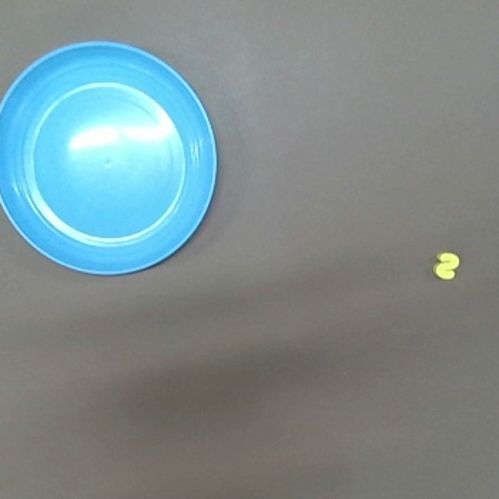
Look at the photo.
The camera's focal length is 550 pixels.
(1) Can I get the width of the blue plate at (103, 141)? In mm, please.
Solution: I'd say 195 mm.
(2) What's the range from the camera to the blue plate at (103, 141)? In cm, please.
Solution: 49 cm, roughly.
